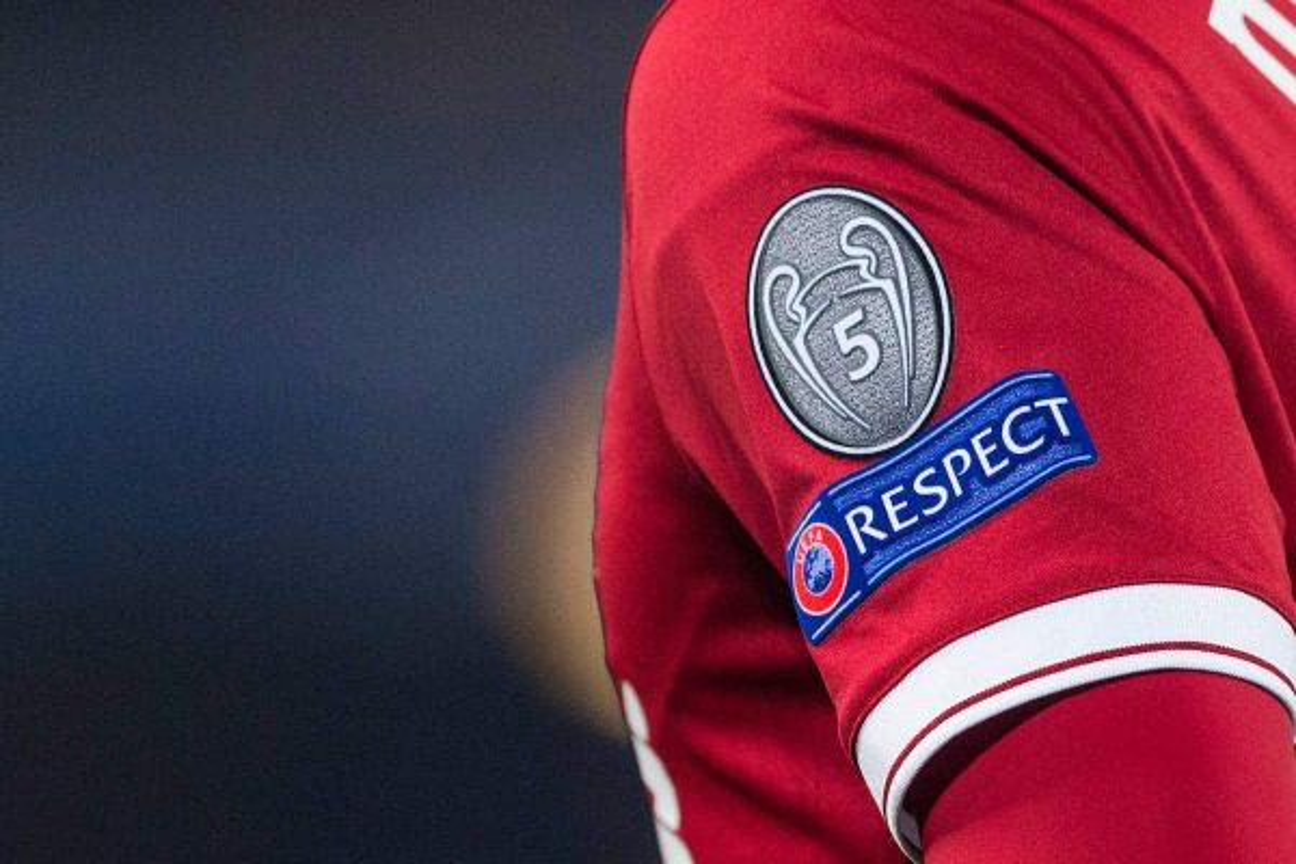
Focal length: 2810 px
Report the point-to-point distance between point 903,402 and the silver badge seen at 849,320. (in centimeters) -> approx. 3cm
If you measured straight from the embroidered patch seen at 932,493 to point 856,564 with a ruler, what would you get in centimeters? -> approx. 3cm
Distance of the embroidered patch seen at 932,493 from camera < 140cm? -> yes
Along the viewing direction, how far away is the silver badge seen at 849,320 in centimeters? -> approx. 83cm
